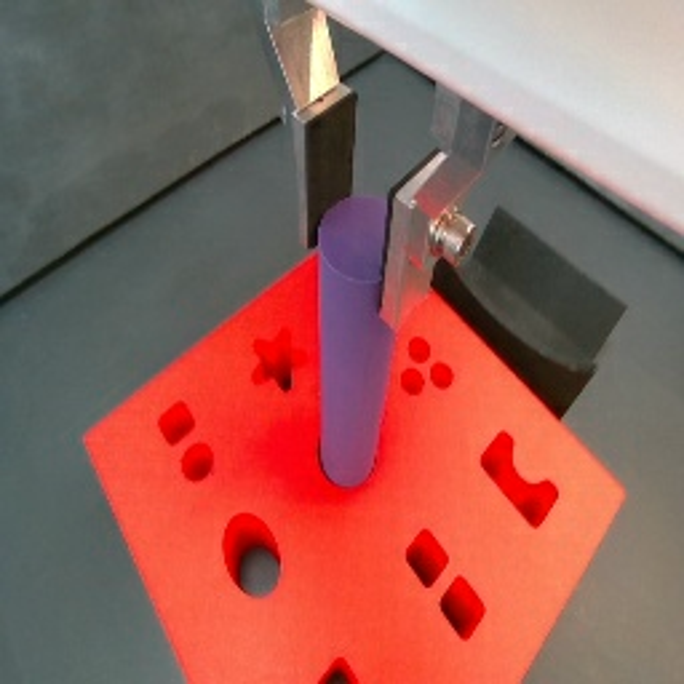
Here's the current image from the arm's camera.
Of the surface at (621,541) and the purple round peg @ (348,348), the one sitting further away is the surface at (621,541).
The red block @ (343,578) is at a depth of 219 millimetres.
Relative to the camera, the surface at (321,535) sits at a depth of 228 millimetres.
